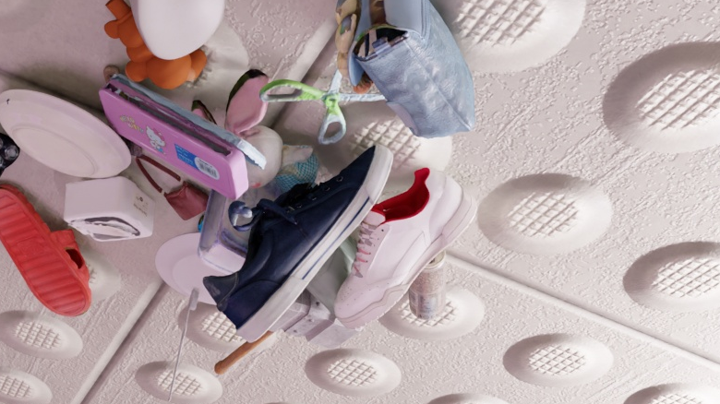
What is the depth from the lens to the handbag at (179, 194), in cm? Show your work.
Edges: (140, 154), (201, 215)
Physical size across the line of sight ≈ 11.7 cm
Size in the image = sqrt((201 - 140)^2 + (215 - 154)^2) = 86 px
Focal length ≈ 850 px
Depth = focal length * physical size / size in the image = 850 * 11.7 / 86 = 115.6 cm
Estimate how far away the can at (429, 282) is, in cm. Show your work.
Edges: (436, 255), (436, 317)
Physical size across the line of sight ≈ 8.8 cm
Size in the image = 317 - 255 = 62 px
Depth = focal length * physical size / size in the image = 850 * 8.8 / 62 = 120.6 cm
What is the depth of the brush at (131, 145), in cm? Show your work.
Edges: (110, 64), (133, 156)
Physical size across the line of sight ≈ 12.0 cm
Size in the image = sqrt((133 - 110)^2 + (156 - 64)^2) = 95 px
Depth = focal length * physical size / size in the image = 850 * 12.0 / 95 = 107.4 cm
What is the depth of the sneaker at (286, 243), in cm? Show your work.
Edges: (388, 149), (236, 334)
Physical size across the line of sight ≈ 28.1 cm
Size in the image = sqrt((388 - 236)^2 + (334 - 149)^2) = 239 px
Depth = focal length * physical size / size in the image = 850 * 28.1 / 239 = 99.9 cm
